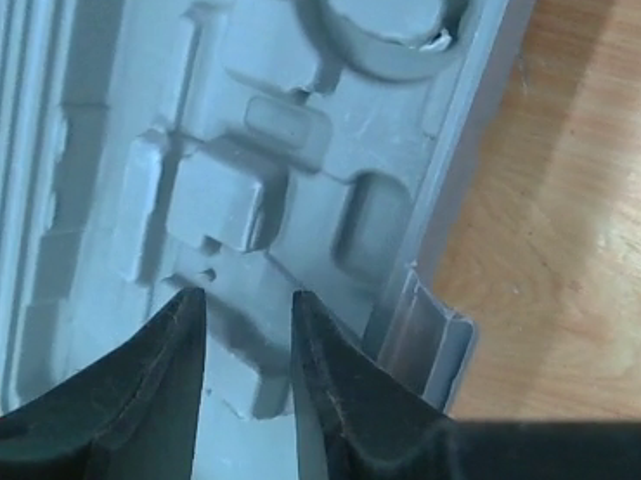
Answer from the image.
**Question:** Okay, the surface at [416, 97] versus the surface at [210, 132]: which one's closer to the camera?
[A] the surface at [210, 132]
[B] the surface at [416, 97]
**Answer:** [B] the surface at [416, 97]

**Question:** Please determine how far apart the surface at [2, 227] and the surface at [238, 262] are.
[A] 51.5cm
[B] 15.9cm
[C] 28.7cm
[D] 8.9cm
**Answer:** [D] 8.9cm

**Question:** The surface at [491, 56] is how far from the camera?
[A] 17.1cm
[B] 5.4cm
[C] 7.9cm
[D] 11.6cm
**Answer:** [D] 11.6cm

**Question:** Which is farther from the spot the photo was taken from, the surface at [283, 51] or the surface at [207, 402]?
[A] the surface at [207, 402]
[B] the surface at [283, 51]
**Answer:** [A] the surface at [207, 402]

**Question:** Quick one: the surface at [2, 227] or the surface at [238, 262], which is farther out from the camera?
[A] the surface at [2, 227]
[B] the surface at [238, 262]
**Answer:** [A] the surface at [2, 227]

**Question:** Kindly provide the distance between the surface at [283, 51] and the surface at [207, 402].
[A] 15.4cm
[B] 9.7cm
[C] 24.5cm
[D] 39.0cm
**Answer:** [B] 9.7cm

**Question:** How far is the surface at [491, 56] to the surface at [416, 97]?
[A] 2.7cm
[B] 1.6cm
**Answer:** [A] 2.7cm

